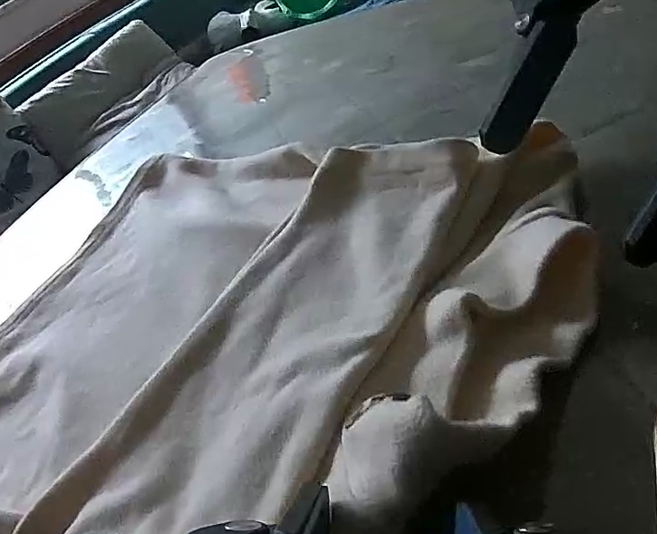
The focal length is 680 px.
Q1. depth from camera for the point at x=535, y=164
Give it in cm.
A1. 27.1cm

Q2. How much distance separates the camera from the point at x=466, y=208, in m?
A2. 0.258m

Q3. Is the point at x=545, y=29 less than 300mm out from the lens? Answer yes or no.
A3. yes

